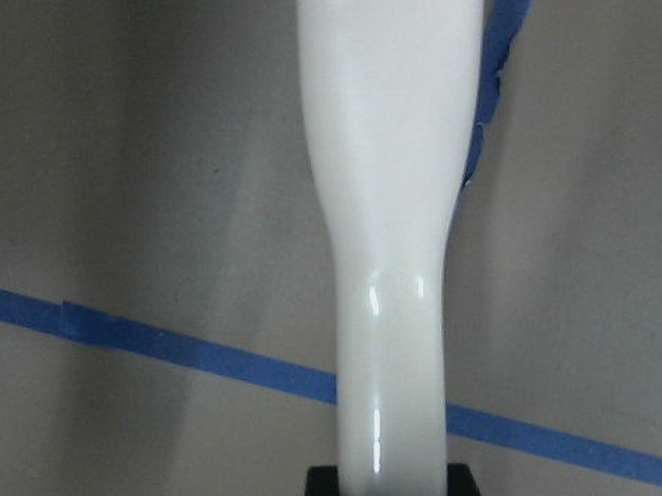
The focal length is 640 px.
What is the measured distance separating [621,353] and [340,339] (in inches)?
4.39

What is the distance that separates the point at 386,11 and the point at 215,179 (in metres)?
0.079

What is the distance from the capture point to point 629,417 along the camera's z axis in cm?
20.6

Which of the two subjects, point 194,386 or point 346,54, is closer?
point 346,54

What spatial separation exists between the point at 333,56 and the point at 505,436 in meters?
0.136

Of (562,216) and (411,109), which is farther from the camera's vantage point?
(562,216)

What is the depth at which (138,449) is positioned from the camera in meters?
0.204

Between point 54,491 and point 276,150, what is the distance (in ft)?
0.430

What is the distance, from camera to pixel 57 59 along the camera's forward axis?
183 millimetres

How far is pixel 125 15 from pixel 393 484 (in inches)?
5.58

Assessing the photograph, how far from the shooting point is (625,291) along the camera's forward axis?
198 mm

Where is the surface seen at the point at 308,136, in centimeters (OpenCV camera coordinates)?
(-0.5, -2.4, 14.1)

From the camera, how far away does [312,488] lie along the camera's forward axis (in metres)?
0.144

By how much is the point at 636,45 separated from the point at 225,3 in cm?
11.7

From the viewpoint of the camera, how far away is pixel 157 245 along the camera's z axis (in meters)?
0.193

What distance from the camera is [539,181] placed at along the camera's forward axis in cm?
19.1

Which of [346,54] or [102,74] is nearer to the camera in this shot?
[346,54]

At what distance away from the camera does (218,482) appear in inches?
8.15

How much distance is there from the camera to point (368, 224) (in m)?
0.132

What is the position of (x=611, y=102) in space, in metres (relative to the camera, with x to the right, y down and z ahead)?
(0.081, -0.042, 0.188)

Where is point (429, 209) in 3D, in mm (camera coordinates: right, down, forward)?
(20, -8, 133)
